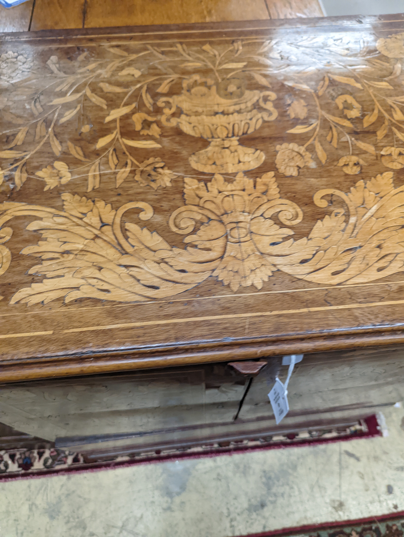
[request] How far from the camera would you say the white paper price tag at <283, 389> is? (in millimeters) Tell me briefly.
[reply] Approximately 548 millimetres.
